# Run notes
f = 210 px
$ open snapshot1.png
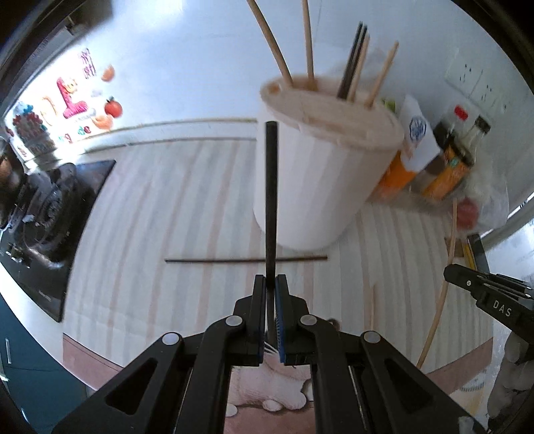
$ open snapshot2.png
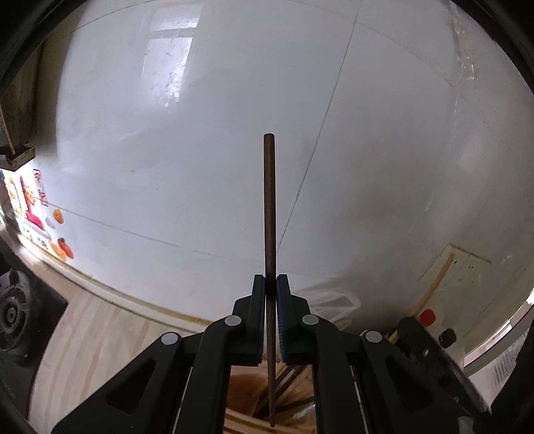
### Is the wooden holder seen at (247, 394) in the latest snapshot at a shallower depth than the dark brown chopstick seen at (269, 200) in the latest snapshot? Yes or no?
no

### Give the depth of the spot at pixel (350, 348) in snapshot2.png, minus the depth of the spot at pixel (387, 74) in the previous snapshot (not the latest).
-7.3in

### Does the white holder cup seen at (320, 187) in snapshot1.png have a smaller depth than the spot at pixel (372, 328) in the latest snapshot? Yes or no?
yes

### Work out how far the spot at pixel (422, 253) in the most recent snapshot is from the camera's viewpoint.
~9.7in

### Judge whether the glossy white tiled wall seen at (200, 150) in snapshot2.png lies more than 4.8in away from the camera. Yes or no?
yes

